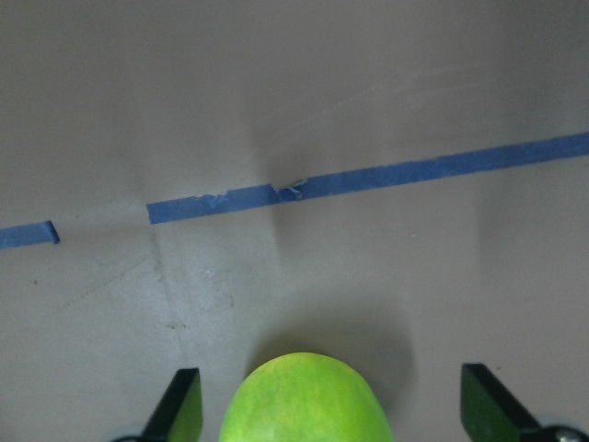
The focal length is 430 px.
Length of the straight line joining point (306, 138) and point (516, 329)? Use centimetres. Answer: 14.1 cm
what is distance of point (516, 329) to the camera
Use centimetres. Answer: 21.2 cm
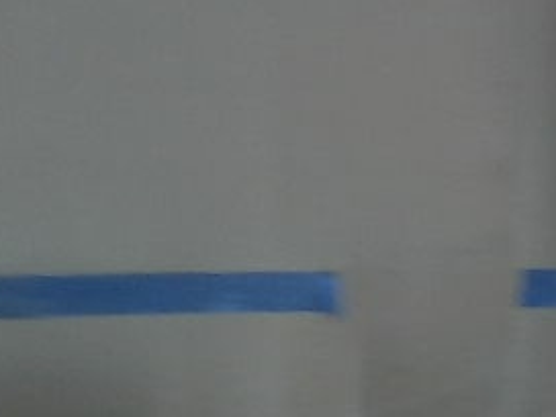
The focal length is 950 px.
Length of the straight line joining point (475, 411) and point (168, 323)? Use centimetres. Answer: 8.0 cm
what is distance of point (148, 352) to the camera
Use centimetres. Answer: 23.1 cm
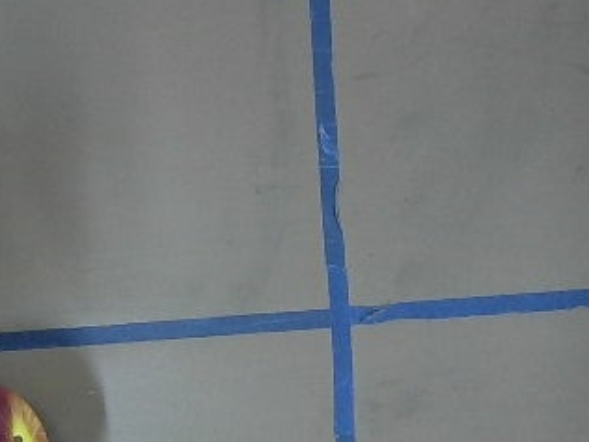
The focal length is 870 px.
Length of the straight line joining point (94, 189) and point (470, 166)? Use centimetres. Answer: 18.7 cm
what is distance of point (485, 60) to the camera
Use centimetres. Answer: 43.5 cm
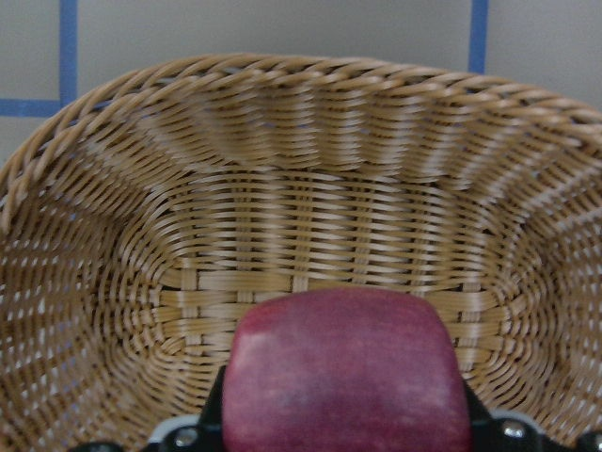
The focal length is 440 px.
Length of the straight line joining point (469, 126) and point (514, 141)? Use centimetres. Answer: 2.4 cm
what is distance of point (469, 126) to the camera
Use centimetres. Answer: 21.2 cm
